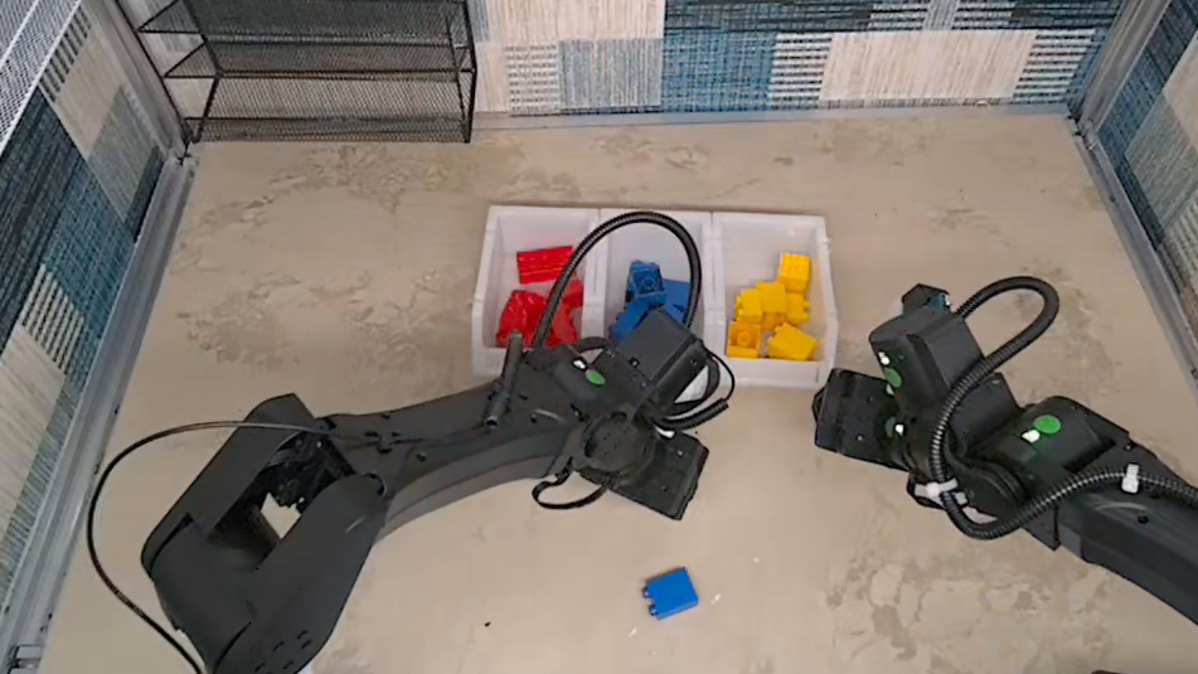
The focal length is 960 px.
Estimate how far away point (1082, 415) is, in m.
0.598
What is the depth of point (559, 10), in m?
1.145
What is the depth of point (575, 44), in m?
1.186
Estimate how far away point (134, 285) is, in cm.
113.8
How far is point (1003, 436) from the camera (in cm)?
59.8
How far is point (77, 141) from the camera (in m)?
1.043
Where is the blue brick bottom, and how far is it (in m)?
(668, 594), 0.852 m
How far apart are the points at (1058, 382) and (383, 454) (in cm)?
76.2
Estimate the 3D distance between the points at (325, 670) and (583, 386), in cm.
39.5
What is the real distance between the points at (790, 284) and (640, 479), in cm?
33.3
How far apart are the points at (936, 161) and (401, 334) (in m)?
0.683
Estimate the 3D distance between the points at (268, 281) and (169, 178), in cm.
27.2
